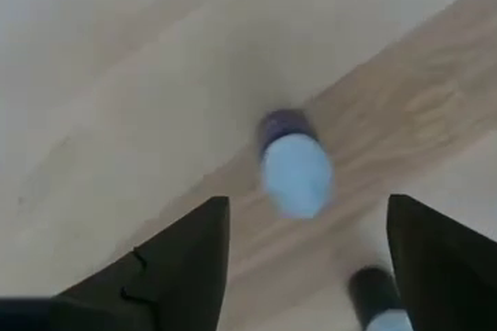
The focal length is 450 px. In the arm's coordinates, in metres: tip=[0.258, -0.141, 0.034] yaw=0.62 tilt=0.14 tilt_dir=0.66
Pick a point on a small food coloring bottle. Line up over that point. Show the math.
Small food coloring bottle: pixel (294, 164)
Where the gripper would land: (312, 215)
Offset right in the picture ≈ -0.003 m
Offset up in the picture ≈ 0.011 m
Picture right, in the arm's axes = (cos(yaw), sin(yaw)) = (cos(0.62), sin(0.62)) = (0.814, 0.581)
Picture up, in the arm's axes = (-sin(yaw), cos(yaw)) = (-0.581, 0.814)
Move = offset right × picture right + offset up × picture up = -0.003 × (0.814, 0.581) + 0.011 × (-0.581, 0.814) = (-0.009, 0.007) m
Goal = tip + move = (0.258, -0.141) + (-0.009, 0.007) = (0.249, -0.134) m
Length of the move = √((-0.009)² + 0.007²) = 0.011 m
Lined up before the move (within 0.02 m)? 0.011 < 0.02, so yes
